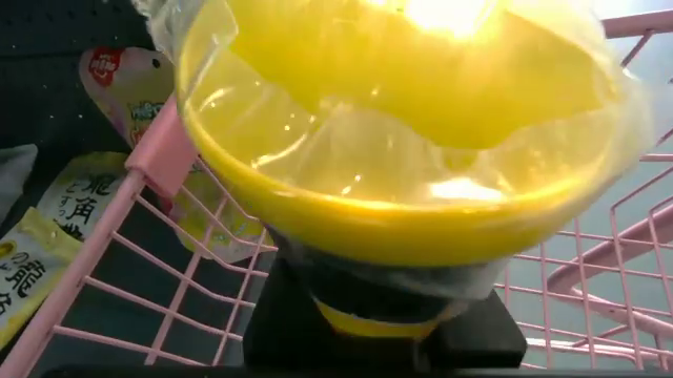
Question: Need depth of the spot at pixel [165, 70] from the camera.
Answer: 269mm

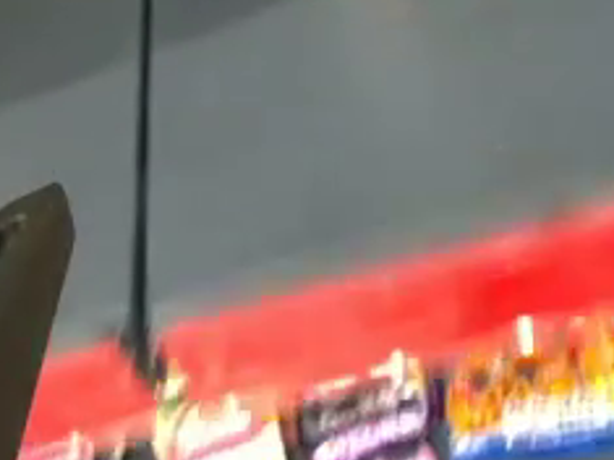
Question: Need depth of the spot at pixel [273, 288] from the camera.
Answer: 301mm

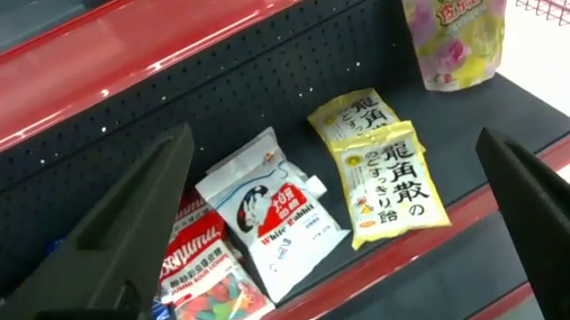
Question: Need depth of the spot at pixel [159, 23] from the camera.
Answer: 193mm

